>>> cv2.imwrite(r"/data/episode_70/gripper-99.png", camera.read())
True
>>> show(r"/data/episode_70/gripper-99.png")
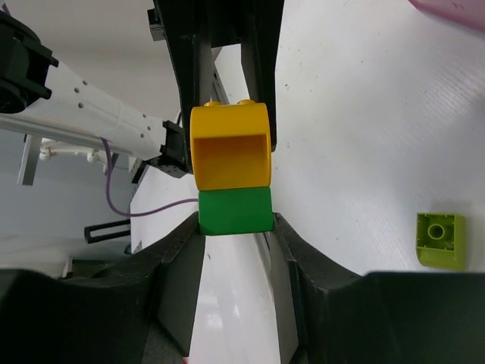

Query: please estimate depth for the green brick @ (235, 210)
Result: about 12.8 cm
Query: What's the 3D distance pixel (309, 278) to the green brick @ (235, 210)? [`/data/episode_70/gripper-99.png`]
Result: about 6.3 cm
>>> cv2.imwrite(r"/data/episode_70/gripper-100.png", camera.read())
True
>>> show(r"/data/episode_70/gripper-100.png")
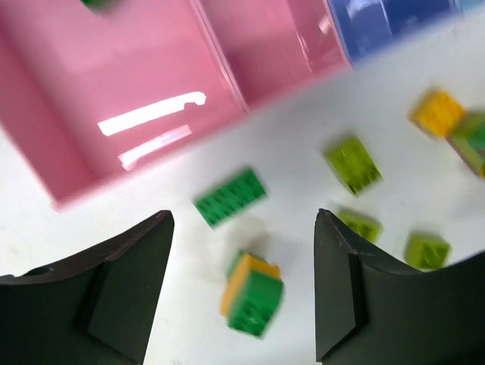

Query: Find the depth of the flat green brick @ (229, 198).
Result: about 28.3 cm
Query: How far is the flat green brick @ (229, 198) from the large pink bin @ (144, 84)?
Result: about 12.5 cm
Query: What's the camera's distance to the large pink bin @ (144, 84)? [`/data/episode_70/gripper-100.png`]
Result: about 25.2 cm
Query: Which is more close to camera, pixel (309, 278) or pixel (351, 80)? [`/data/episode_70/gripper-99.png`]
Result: pixel (309, 278)
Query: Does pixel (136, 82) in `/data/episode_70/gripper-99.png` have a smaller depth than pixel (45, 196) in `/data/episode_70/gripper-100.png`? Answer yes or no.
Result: no
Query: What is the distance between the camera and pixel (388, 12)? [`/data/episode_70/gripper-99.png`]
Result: about 35.3 cm
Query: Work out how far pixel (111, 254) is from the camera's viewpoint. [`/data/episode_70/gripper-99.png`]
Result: about 283.3 cm
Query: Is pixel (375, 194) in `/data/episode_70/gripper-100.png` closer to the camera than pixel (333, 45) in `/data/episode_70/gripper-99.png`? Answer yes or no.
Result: yes
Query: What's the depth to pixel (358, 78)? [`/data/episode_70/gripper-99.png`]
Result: about 37.2 cm
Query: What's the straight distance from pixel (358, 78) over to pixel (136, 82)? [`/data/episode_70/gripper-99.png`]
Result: about 57.8 cm
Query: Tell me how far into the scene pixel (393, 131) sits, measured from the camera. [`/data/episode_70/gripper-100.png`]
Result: about 27.9 cm
